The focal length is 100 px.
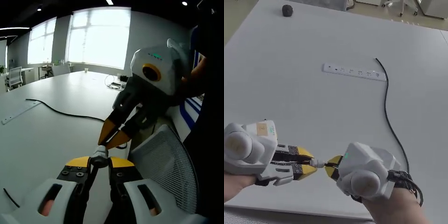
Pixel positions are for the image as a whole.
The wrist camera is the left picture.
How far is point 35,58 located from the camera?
2.787m

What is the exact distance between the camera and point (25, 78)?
227.6 cm

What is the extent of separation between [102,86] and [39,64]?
374.2cm

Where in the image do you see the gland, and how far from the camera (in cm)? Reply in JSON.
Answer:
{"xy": [98, 153], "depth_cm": 11.7}

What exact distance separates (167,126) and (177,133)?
2.143 meters

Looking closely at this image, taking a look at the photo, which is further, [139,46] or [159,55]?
[139,46]

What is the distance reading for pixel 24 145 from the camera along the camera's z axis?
236 millimetres

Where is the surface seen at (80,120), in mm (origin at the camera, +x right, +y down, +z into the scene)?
(-150, 41, 447)

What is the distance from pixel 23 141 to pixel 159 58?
451mm

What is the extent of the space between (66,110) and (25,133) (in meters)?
0.253

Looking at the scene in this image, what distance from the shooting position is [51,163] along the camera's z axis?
0.226 m

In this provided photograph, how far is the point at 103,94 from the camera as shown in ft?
2.642

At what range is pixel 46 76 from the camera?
2683mm

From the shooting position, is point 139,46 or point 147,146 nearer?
point 147,146

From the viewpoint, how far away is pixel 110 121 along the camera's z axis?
16.2 cm

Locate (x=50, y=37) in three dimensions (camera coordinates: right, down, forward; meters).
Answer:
(-2.146, -2.818, 2.304)

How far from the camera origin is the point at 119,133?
0.498ft

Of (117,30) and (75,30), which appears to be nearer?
(117,30)
